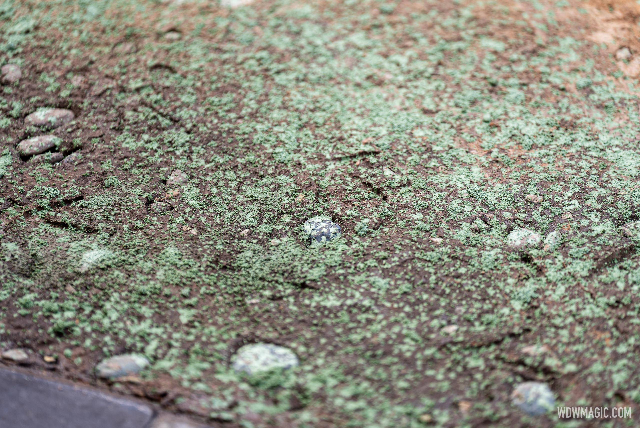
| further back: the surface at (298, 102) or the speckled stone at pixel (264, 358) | surface at (298, 102) |
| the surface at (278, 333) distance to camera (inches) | 20.5 |
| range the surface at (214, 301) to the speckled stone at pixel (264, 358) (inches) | 2.7 |
